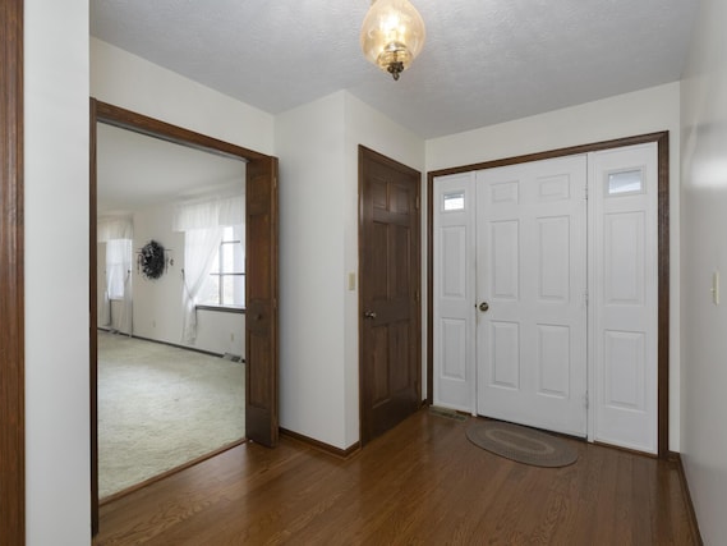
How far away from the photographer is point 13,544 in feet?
4.05

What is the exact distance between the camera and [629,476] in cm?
224

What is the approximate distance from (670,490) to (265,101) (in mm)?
3579

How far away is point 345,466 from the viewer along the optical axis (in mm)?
2432

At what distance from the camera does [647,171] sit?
8.11 ft

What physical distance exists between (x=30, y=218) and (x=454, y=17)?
1944 mm

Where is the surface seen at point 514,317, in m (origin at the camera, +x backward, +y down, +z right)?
(-3.00, 0.37, 1.24)

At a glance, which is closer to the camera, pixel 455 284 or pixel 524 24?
pixel 524 24

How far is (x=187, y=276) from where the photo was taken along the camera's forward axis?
597cm

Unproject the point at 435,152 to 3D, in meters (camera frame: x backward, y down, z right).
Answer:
(-3.43, -1.12, 0.67)

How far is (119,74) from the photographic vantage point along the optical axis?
6.82 ft

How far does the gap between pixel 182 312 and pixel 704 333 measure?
20.7ft

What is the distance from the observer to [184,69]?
2.29m

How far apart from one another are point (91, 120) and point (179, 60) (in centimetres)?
67

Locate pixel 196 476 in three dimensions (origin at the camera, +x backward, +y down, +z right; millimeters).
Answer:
(-2339, 1269, -1042)

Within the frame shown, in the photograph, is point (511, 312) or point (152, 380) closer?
point (511, 312)

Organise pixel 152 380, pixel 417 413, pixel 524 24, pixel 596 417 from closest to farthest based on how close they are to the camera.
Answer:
pixel 524 24 → pixel 596 417 → pixel 417 413 → pixel 152 380

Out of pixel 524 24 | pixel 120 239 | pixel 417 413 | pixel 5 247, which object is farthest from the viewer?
pixel 120 239

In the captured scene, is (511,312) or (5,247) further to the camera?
(511,312)

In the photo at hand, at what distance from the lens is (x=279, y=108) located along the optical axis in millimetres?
2817

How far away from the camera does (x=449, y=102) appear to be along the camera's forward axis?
269cm

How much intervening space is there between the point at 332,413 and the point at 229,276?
11.9 ft

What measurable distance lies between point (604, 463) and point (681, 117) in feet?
7.49
